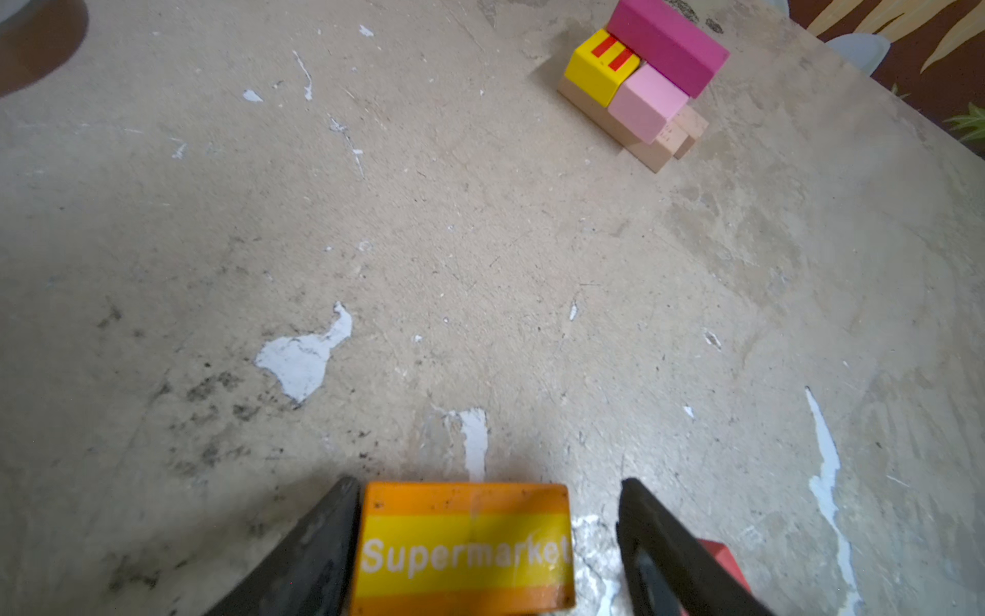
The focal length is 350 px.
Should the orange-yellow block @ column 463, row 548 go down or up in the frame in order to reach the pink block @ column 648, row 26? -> up
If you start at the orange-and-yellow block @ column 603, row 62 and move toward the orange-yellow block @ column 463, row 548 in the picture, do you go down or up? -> down
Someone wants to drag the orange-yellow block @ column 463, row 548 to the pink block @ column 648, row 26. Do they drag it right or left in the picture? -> right
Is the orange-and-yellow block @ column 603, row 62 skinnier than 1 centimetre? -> no
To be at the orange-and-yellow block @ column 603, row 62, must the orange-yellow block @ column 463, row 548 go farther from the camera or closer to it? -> farther
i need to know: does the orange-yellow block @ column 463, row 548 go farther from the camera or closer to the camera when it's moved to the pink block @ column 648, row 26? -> farther
